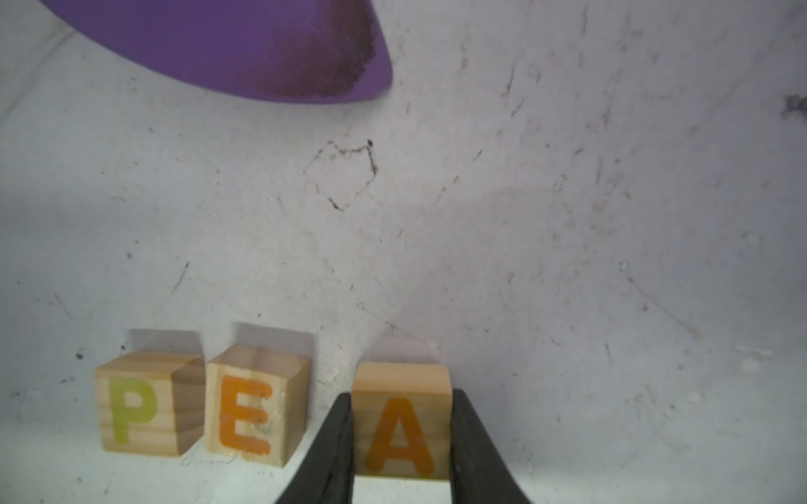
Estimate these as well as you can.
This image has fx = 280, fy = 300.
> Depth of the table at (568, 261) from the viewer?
about 9.2 cm
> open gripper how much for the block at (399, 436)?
about 2.9 cm
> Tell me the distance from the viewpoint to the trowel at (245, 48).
about 8.0 cm
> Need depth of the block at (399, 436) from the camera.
about 8.3 cm
